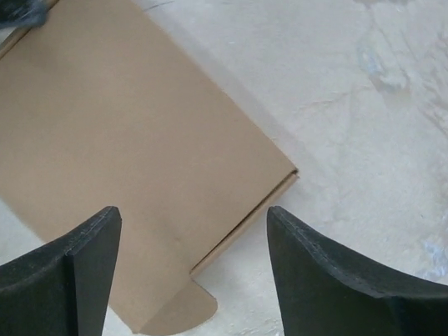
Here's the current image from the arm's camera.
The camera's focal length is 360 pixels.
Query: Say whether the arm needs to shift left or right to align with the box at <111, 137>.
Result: Confirmed: left.
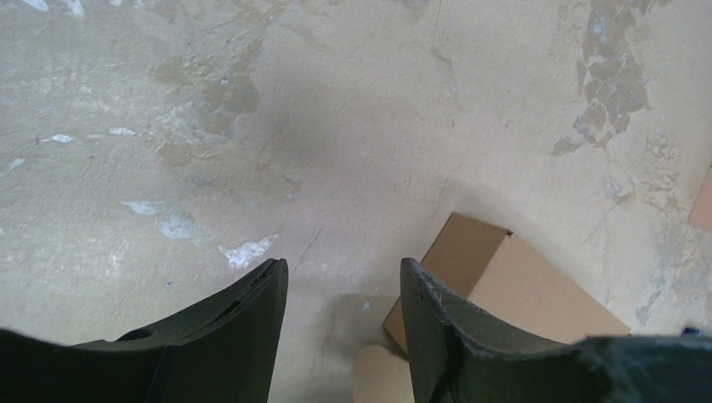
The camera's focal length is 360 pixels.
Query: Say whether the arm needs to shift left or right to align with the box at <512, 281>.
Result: Confirmed: right.
